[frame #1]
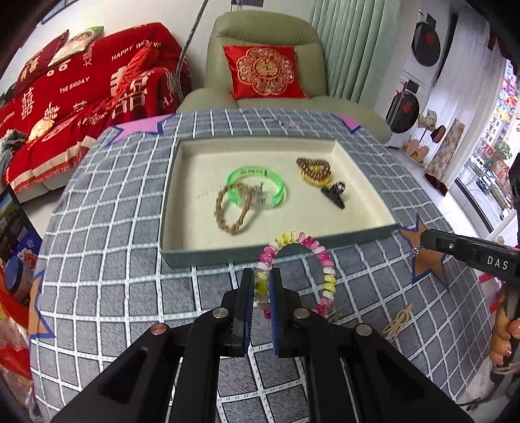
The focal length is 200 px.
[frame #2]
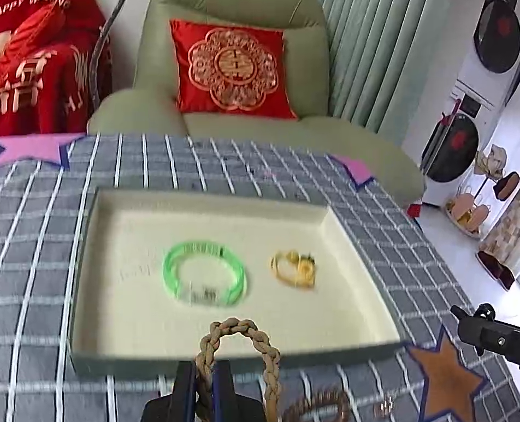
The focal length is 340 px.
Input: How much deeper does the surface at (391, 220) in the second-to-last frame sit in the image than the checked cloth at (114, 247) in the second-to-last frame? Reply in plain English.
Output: Estimated 46 millimeters.
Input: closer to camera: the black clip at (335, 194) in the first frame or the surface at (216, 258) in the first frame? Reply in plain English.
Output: The surface at (216, 258) in the first frame is the nearer one.
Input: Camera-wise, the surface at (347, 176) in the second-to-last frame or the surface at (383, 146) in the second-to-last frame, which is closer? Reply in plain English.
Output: I'd say the surface at (347, 176) in the second-to-last frame.
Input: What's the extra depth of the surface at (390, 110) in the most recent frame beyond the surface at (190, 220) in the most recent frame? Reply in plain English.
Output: Roughly 819 millimeters farther from the camera.
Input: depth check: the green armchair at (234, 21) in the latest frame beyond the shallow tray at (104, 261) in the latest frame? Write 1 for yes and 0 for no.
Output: 1
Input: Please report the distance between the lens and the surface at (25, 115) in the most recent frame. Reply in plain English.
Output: The camera is 731 millimeters from the surface at (25, 115) in the most recent frame.
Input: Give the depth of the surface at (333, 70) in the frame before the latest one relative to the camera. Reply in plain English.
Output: That's 1032 millimeters.
